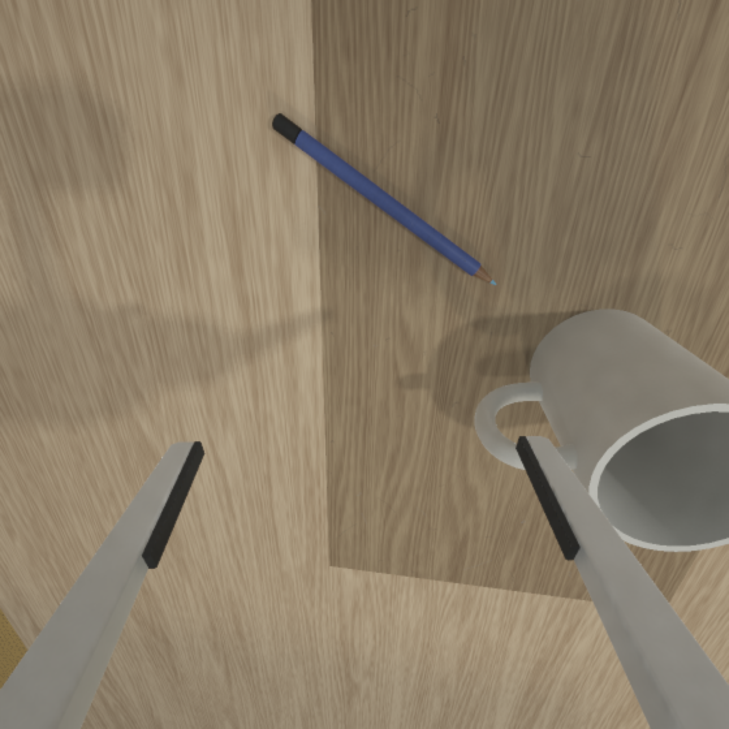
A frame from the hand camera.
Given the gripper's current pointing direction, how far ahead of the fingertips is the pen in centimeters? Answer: 12.7 centimetres
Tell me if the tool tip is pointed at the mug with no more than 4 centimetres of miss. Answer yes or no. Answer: no
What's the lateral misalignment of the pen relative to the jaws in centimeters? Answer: right by 1.0 centimetres
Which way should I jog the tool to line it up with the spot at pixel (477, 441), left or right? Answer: right
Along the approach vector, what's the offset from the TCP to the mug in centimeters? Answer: 3.6 centimetres
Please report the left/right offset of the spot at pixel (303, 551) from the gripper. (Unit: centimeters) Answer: left by 4.7 centimetres
